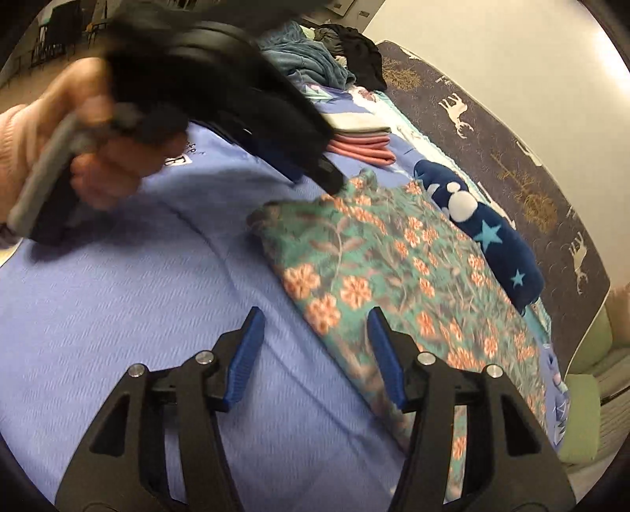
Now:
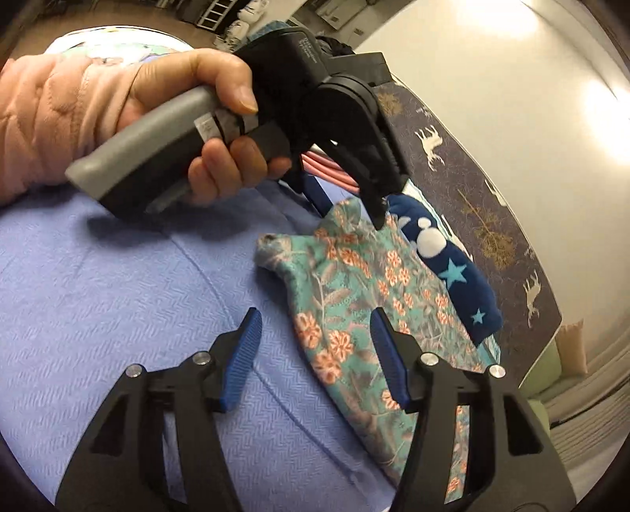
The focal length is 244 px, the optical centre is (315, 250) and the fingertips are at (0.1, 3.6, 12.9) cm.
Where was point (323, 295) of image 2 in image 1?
[341, 241]
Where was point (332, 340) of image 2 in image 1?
[347, 285]
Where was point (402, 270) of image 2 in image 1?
[424, 232]
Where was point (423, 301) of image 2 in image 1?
[448, 264]
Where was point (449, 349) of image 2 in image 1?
[486, 312]
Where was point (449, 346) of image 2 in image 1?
[487, 310]
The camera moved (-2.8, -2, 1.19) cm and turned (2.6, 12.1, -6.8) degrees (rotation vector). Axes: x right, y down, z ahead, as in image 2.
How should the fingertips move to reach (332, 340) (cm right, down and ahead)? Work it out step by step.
Same point in image 1: (347, 285)
Lens distortion: small
With the camera's turn undone = (347, 285) rotated by (-2.6, -12.1, 6.8) degrees = (290, 297)
Disparity in y = 297 - 340 = -43 px
Pixels from centre = 297 - 250 = 47 px
Depth = (focal length * move down - pixels from centre * move ahead) / disparity = (244 * (-2) - 47 * 1.19) / (-43) = (-488 - 55.93) / (-43) = -543.93 / (-43) = 12.6 cm
Right of the camera ~ 1.0 cm
Down from the camera ~ 5.0 cm
Offset = (right, down, depth) - fingertips = (1.0, 5.0, 12.6) - (0.1, 3.6, 12.9) = (0.9, 1.4, -0.3) cm
Would closing now pinch that exact spot? maybe
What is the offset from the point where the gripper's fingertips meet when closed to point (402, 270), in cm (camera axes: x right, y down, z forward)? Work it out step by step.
Same point in image 1: (424, 232)
Lens distortion: too large to triangulate
Depth by eye ~ 26.7 cm
Right of the camera ~ 10.0 cm
Down from the camera ~ 2.3 cm
Offset = (right, down, depth) - fingertips = (10.0, 2.3, 26.7) - (0.1, 3.6, 12.9) = (9.9, -1.3, 13.8) cm
Would closing now pinch that exact spot? no
